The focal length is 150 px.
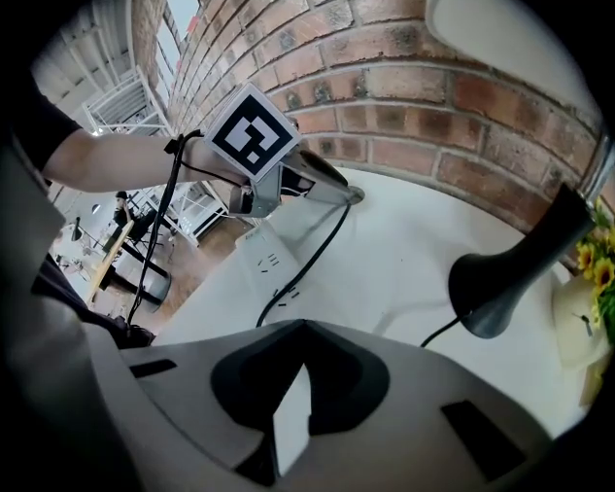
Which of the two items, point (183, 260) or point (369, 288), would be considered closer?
point (369, 288)

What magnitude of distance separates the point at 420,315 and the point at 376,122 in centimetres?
28.0

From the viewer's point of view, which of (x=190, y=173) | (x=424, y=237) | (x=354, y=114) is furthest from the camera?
(x=354, y=114)

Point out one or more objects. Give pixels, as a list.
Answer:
- thin black cord (302, 272)

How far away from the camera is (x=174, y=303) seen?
1.103 m

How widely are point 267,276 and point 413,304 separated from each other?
0.147m

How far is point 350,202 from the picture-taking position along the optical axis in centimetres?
22.4

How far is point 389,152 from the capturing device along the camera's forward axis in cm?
21.2

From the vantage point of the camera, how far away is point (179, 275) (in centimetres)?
132.6

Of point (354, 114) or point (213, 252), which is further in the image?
point (213, 252)

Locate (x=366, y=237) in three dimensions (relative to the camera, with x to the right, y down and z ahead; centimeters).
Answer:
(7.5, -1.0, 17.8)

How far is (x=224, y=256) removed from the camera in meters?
1.318

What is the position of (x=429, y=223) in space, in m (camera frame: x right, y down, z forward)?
(0.166, -0.031, 0.164)

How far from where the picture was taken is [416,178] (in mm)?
211

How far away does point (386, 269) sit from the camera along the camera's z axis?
0.146 m

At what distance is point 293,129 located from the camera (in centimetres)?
10.3

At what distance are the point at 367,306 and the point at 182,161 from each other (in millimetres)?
247

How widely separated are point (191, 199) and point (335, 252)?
2654 millimetres
